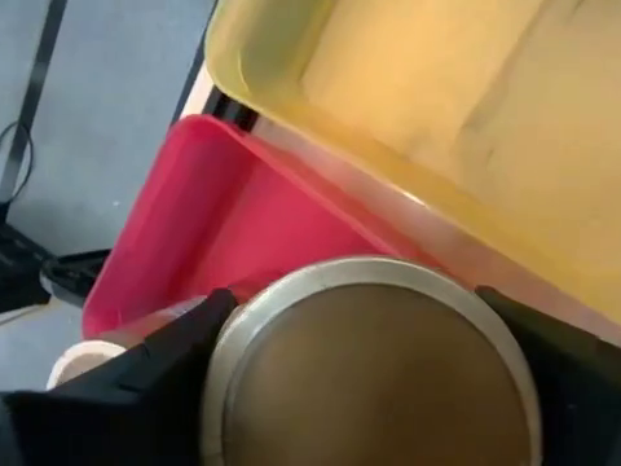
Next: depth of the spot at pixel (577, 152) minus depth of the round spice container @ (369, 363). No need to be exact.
approximately 107 millimetres
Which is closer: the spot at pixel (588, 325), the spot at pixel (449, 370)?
the spot at pixel (449, 370)
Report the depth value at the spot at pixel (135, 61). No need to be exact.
approximately 1423 millimetres
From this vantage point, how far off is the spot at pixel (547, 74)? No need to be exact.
approximately 181 millimetres
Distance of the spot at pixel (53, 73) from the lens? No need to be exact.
approximately 1606 millimetres
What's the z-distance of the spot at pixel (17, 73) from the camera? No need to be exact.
approximately 1693 millimetres
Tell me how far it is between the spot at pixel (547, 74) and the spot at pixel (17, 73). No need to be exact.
approximately 2069 millimetres
